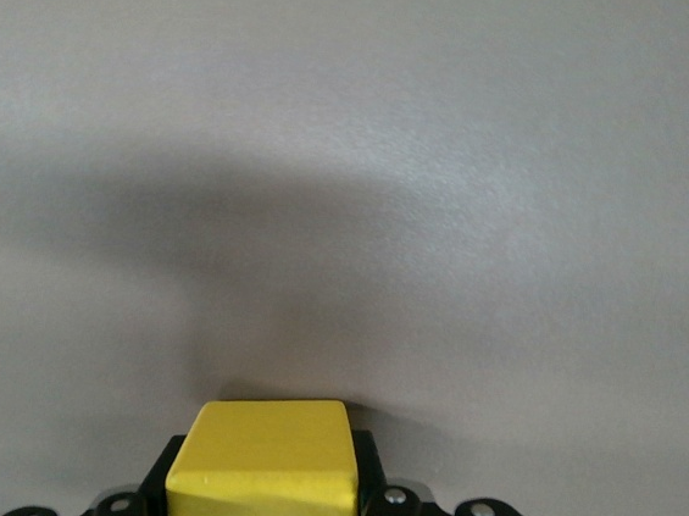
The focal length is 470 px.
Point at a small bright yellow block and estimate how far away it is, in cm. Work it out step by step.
Position in the image: (262, 480)
Endpoints: (166, 487), (356, 487)
Span in pixels = 356 - 166 = 190 px
True span ≈ 4.8 cm
Depth = focal length · true span / span in pixels = 470 · 4.8 / 190 = 11.9 cm
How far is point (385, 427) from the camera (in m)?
0.165
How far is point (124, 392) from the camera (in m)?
0.166
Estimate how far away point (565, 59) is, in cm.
14.2
